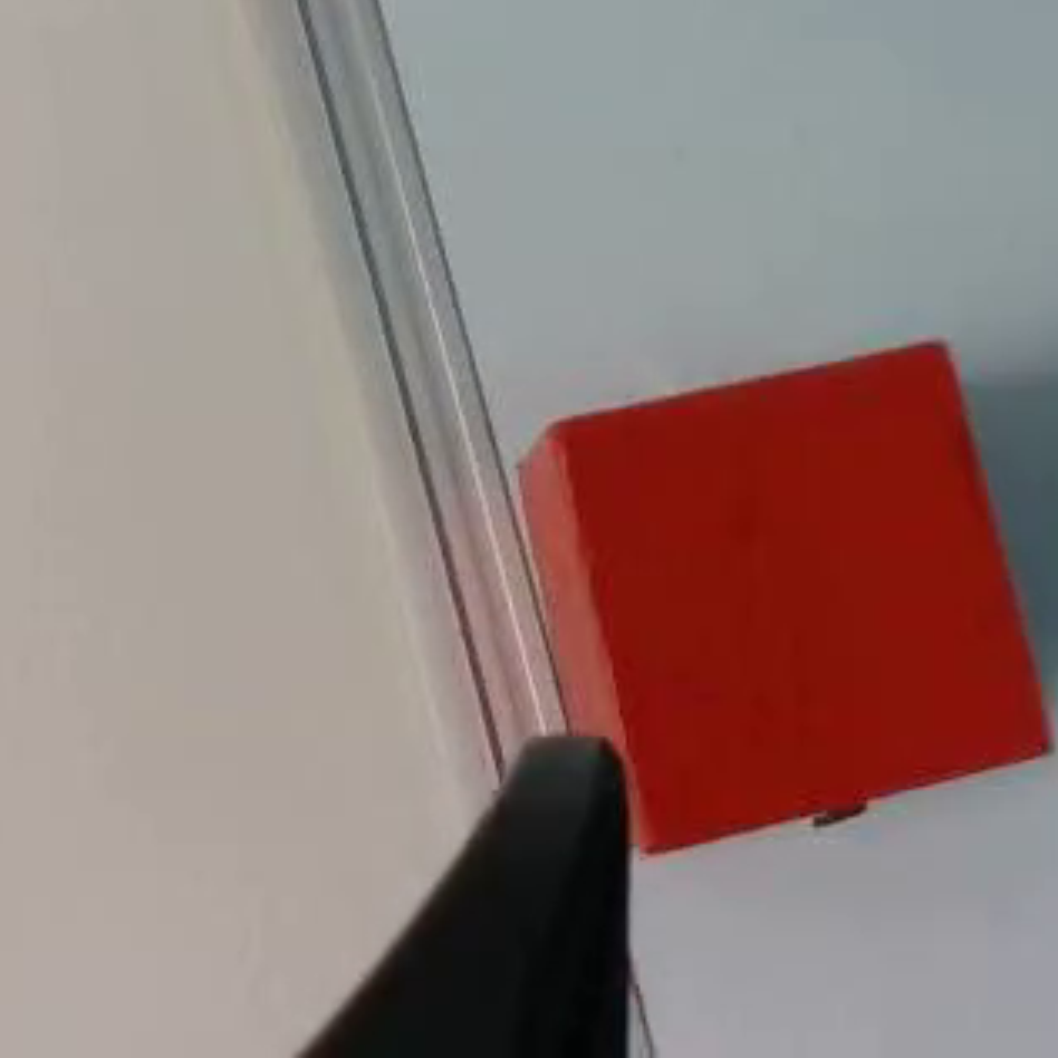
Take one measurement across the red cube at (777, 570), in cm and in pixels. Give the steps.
True size ≈ 5.3 cm
Edge pixels: (735, 384), (833, 815)
Apparent size = sqrt((833 - 735)^2 + (815 - 384)^2) = 442 px
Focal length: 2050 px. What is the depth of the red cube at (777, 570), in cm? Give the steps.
Depth = focal length * true size / apparent size = 2050 * 5.3 / 442 = 24.6 cm
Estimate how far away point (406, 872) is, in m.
0.286
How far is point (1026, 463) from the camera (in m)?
0.316
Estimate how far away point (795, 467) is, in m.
0.252
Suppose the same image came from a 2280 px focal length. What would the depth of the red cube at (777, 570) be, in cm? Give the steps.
Depth = focal length * true size / apparent size = 2280 * 5.3 / 442 = 27.3 cm
